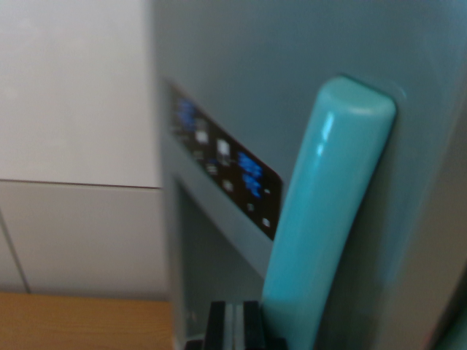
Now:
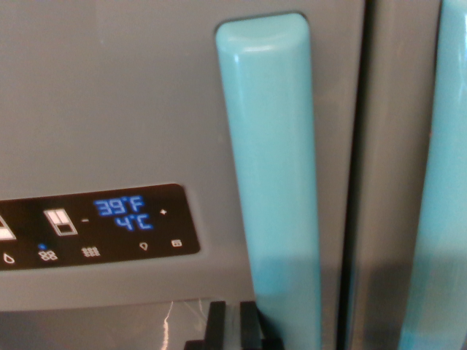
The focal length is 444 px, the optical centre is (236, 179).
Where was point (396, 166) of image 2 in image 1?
out of view
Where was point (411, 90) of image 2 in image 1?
out of view
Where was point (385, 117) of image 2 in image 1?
out of view
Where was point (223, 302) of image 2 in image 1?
on the gripper
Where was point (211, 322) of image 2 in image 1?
on the gripper
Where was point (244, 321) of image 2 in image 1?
on the gripper
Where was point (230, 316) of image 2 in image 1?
on the gripper
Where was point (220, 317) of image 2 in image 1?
on the gripper
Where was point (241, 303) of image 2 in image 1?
on the gripper
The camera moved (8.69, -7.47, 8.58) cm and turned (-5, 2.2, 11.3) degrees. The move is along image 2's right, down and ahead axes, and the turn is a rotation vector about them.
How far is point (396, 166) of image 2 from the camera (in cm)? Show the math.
Same point in image 1: out of view, so can't triangulate
Depth by eye ≈ 13.0 cm
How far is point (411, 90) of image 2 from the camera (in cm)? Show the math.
Same point in image 1: out of view, so can't triangulate
Depth by eye ≈ 11.6 cm
